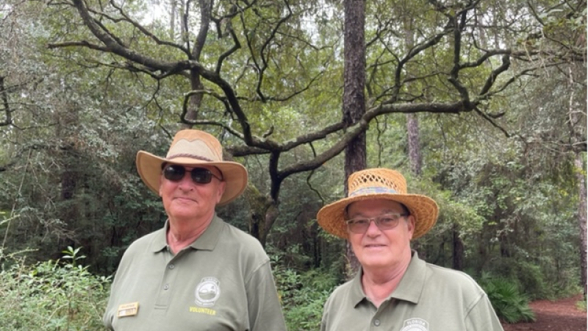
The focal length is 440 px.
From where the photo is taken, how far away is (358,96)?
21.3 feet

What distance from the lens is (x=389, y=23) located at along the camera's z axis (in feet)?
25.8

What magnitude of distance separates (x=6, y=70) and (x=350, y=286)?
7527 millimetres

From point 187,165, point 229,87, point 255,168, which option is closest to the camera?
point 187,165

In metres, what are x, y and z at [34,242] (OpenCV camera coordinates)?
(-6.07, 1.80, 10.34)

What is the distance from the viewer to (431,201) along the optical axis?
80.4 inches

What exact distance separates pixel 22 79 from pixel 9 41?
98 cm

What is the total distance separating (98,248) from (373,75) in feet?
30.8

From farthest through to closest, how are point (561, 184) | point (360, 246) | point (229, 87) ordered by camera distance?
point (561, 184), point (229, 87), point (360, 246)

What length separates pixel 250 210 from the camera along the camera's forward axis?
6547 mm

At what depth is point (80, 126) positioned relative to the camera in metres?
8.84

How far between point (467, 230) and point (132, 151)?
8.69 meters

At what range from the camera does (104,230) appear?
12805mm

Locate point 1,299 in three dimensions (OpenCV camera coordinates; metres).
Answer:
(-2.80, 1.28, 4.22)

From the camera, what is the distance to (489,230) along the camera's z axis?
15820mm

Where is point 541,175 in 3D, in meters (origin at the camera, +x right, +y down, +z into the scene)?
(4.74, 0.19, 8.45)

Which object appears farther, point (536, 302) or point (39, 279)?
point (536, 302)

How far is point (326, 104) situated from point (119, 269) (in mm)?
7151

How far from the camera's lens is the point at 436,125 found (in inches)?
401

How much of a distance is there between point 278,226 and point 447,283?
12.1m

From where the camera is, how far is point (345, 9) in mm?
6609

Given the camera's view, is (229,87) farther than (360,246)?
Yes

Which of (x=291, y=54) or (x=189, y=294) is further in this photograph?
(x=291, y=54)
